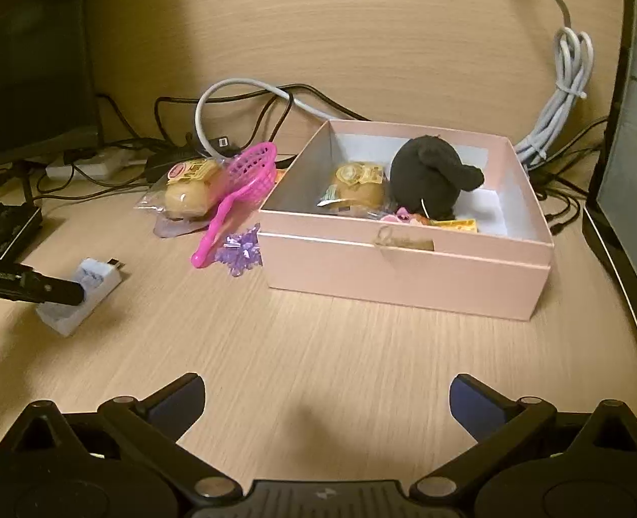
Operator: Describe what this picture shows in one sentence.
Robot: A robot gripper faces a wooden desk with an open pale pink box holding a packaged bread-like item and a dark plush object, next to a bright pink plastic item, another packaged bread-like item, a shiny purple decoration and many cables.
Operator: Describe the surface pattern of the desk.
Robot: The desk has a light wood-grain pattern.
Operator: how far behind point x=355, y=251, depth-wise, is point x=40, y=98, in millimeters?
Robot: Approx. 98 mm.
Operator: Quick one: how much further out is point x=517, y=115 than point x=319, y=324, in millimeters?
Robot: Approx. 106 mm.
Operator: I need the actual distance from the pink box @ x=405, y=262 to point x=202, y=83, not the on-screen one. [millimeters]
Robot: Approx. 371 mm.
